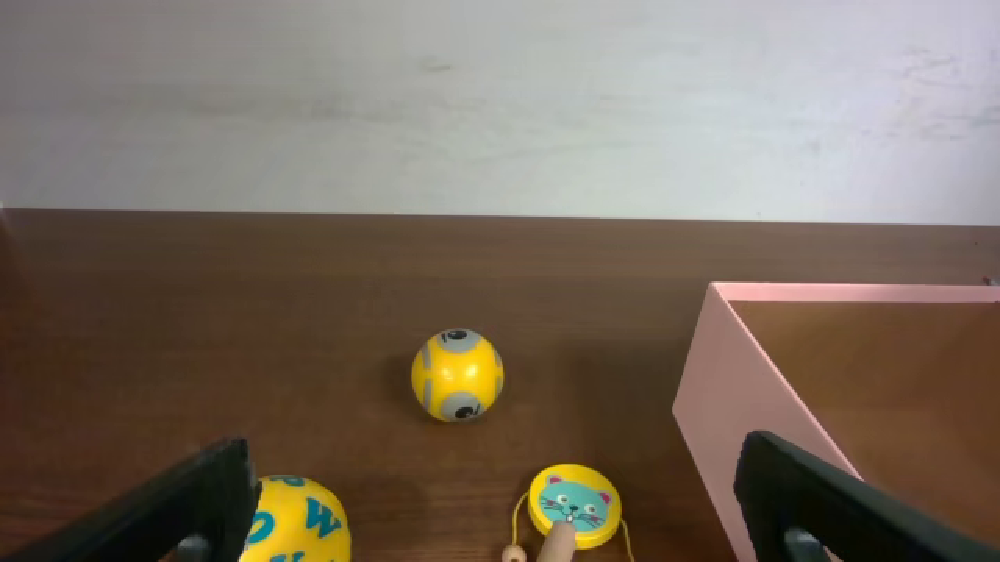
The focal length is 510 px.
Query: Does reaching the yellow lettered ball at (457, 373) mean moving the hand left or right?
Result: Left.
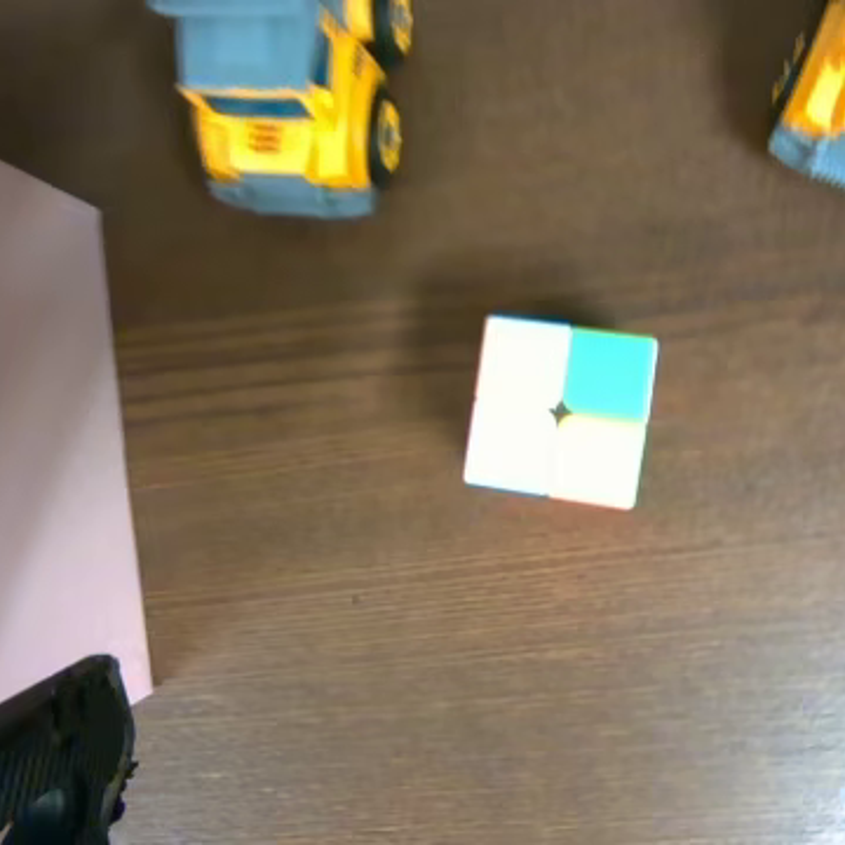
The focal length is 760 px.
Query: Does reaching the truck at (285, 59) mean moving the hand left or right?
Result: Left.
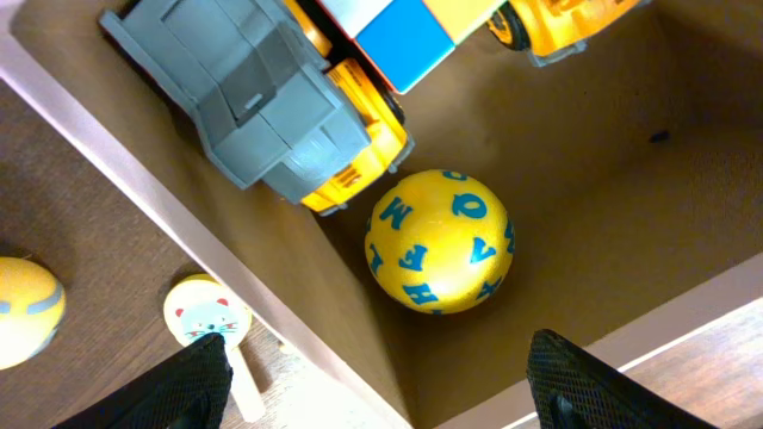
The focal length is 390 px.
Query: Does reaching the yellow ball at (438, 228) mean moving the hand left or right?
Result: Right.
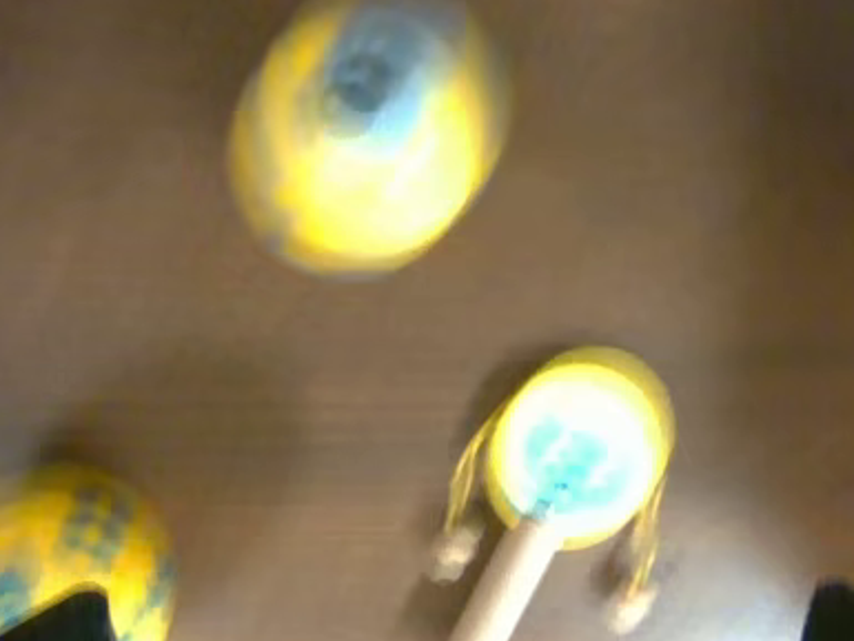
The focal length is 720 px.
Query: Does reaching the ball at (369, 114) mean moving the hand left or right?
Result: Left.
